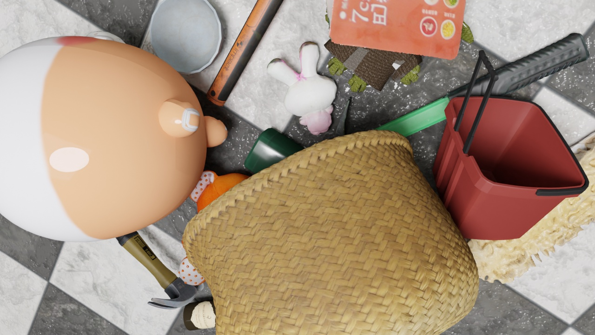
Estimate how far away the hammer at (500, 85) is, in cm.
54.8
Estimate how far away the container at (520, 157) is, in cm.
46.3
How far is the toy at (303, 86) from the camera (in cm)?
58.0
